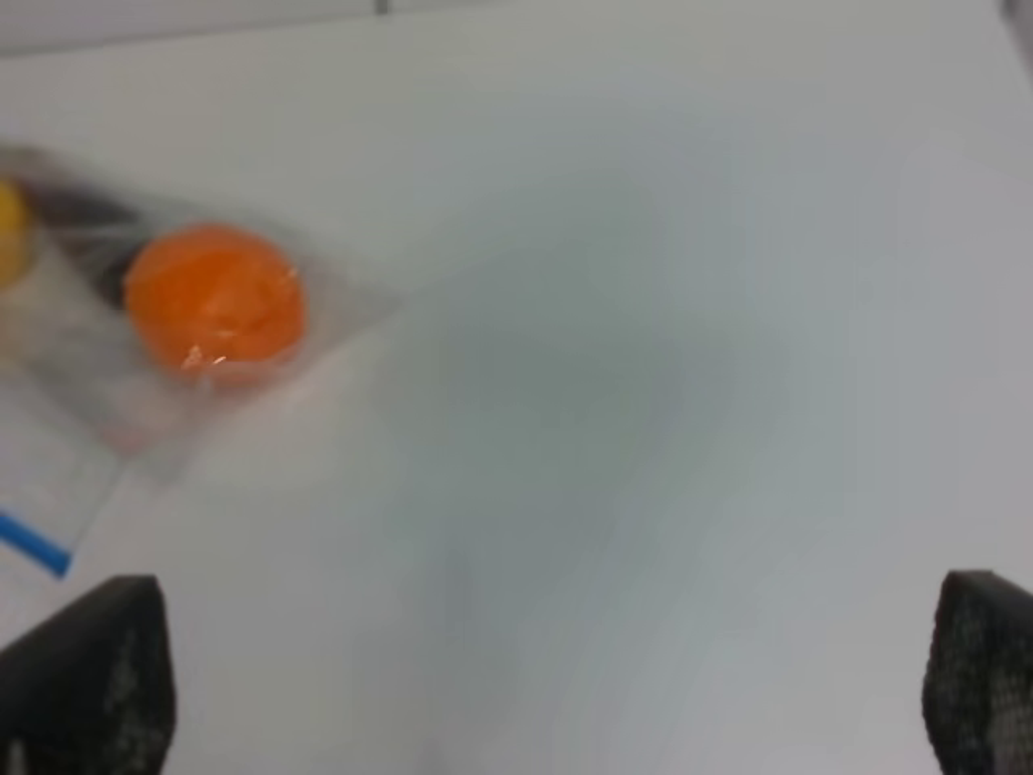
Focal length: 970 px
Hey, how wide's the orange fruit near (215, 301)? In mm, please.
around 75 millimetres
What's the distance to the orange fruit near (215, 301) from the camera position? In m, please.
around 0.430 metres
